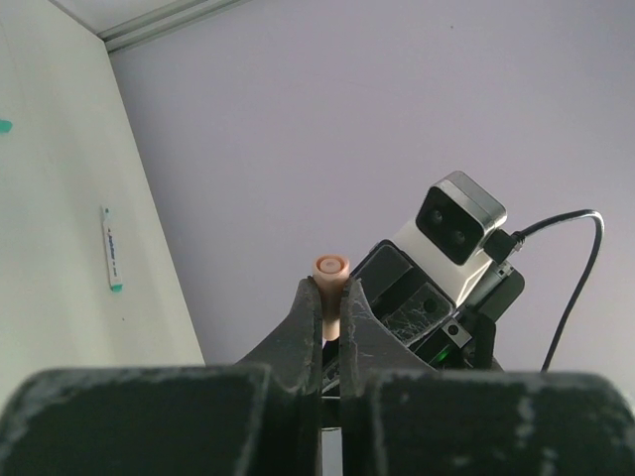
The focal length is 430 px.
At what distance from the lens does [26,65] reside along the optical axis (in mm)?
517

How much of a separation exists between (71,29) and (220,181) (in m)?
0.306

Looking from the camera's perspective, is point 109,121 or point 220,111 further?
point 220,111

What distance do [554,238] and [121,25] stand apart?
81.7 cm

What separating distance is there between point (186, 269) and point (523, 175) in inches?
23.54

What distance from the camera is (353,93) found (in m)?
0.727

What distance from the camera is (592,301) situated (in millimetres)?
673

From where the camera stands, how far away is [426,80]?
71.2cm

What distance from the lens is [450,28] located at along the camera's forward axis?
707mm

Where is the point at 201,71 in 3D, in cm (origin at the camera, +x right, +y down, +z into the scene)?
(-20.3, -29.3, 76.2)

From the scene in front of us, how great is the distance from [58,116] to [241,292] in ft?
1.223

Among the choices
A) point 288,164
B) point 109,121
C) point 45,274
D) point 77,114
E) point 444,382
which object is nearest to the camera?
point 444,382

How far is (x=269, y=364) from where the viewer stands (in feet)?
0.262

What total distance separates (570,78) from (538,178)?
0.565 feet

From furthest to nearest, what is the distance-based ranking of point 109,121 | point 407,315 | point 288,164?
point 288,164 → point 109,121 → point 407,315

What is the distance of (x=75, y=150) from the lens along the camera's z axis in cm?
55.2

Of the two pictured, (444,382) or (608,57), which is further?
(608,57)

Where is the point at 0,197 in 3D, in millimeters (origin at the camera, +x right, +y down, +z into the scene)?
(-299, -38, 415)

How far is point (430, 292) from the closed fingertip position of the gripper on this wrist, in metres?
0.103

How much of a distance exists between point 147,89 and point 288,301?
0.454 meters

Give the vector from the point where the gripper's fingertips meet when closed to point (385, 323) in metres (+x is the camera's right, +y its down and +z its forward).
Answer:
(0.031, 0.029, 0.082)

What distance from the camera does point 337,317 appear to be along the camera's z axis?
4.26 inches

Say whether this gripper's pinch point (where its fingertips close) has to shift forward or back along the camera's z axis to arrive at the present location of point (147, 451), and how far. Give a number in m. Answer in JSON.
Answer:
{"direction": "back", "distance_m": 0.118}

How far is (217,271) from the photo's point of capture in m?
0.754

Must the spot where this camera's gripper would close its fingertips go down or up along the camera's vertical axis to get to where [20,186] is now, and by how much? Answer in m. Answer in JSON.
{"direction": "up", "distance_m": 0.070}

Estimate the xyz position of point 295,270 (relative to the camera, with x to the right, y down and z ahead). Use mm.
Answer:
(-37, 56, 738)

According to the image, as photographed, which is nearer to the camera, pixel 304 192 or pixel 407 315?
pixel 407 315
